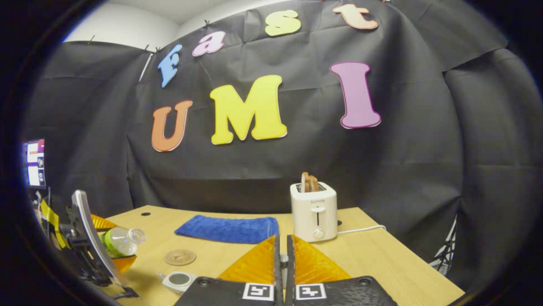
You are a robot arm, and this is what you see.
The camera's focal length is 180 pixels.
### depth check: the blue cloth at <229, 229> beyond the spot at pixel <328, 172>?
No.

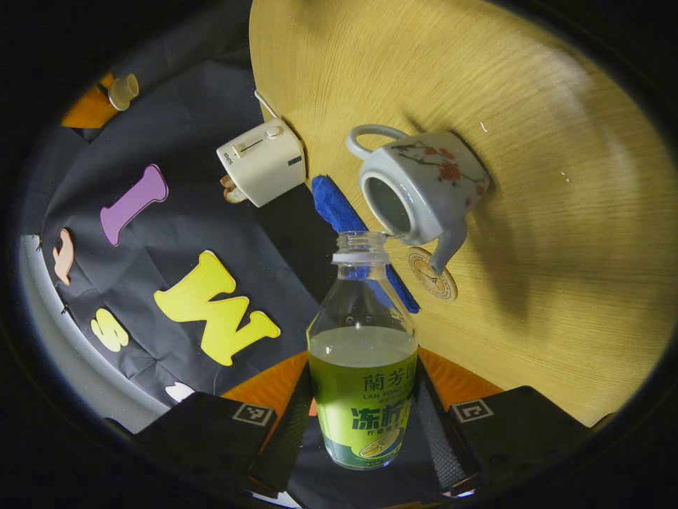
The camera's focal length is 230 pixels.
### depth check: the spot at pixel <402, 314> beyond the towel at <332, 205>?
No.

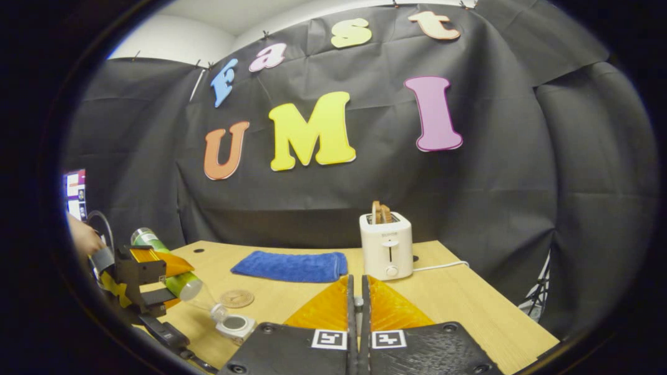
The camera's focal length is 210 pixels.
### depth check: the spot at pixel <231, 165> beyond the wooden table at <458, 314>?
Yes.

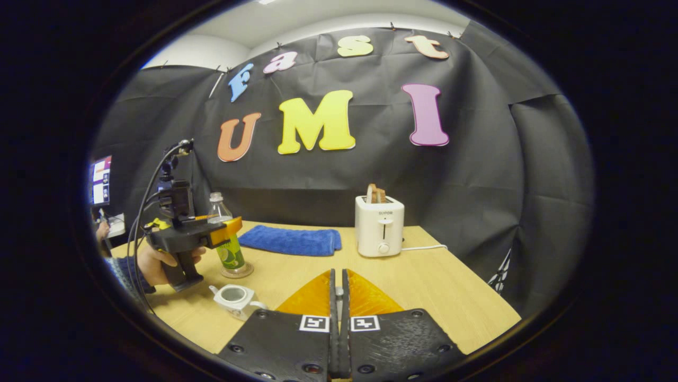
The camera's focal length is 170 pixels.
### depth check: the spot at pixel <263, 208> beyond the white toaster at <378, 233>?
Yes.

